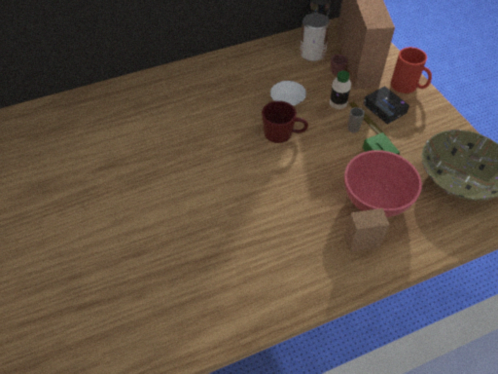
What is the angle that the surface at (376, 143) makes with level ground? 3 degrees
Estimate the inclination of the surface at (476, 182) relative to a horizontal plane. 0 degrees
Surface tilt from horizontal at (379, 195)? 0 degrees
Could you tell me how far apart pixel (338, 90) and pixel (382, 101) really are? 12.0 cm
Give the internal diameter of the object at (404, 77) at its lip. 6.3 cm
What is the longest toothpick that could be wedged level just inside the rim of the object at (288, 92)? 9.0 cm
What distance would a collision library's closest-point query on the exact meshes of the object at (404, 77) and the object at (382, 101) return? 3.7 cm
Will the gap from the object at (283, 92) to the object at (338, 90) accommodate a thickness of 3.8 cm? Yep
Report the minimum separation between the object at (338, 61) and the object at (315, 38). 4.1 cm
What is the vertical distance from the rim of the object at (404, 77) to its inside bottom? 9.3 cm
